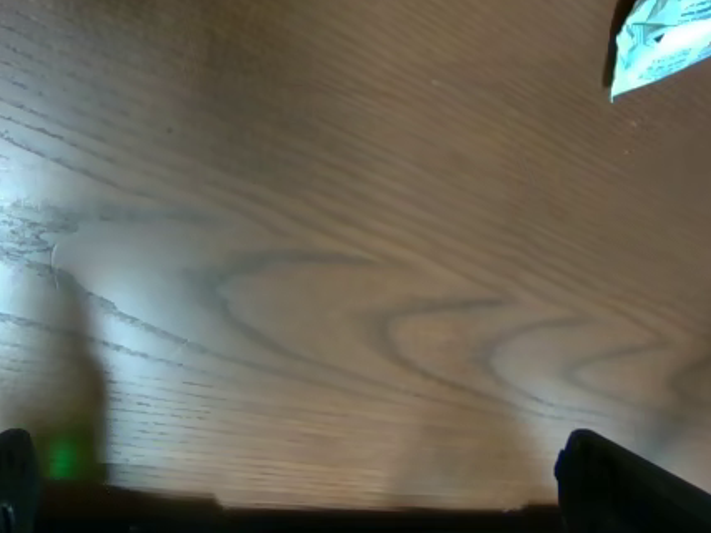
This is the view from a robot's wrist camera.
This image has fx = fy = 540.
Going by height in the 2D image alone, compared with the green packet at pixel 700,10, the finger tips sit lower.
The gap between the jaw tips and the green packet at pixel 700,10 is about 32.8cm.
